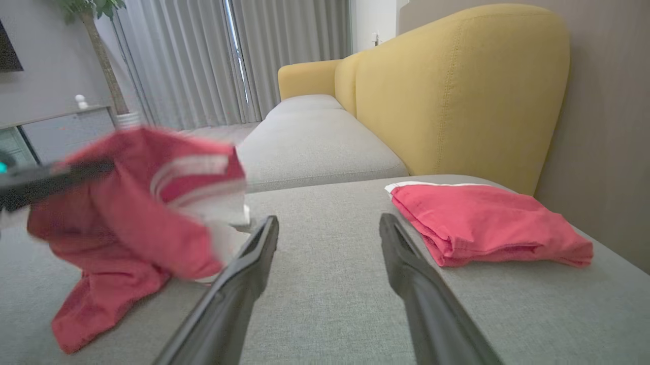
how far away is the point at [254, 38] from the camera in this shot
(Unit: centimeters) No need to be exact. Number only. 314
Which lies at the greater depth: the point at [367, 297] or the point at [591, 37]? point at [591, 37]
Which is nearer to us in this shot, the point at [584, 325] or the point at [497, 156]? point at [584, 325]
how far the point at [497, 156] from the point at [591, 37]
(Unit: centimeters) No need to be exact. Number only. 29
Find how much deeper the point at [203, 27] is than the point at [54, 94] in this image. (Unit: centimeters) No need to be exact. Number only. 87
